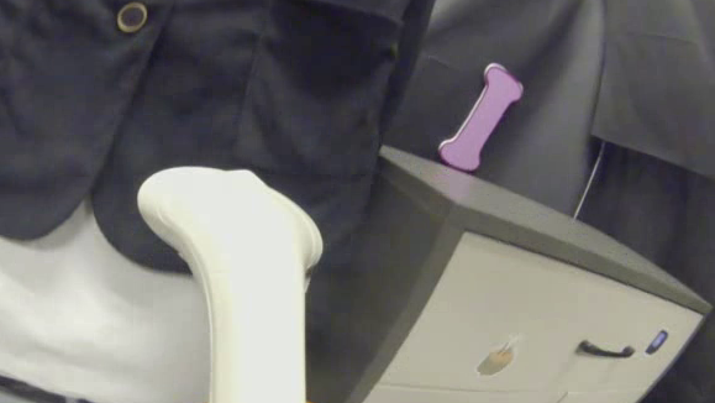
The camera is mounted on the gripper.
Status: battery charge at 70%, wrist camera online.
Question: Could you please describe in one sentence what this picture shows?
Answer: A tilted view shows dark clothing, a smooth white curved object in front of it, and a grey and white cabinet with a purple bone-shaped item on top.

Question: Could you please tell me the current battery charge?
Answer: The battery charge is at 70%.

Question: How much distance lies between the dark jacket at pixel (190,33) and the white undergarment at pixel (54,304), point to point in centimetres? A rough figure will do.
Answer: 26 cm.

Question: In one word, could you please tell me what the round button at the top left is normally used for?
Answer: Fastening

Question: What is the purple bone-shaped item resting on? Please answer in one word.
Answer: Cabinet

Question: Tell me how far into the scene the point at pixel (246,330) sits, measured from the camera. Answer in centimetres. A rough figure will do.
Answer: 11 cm.

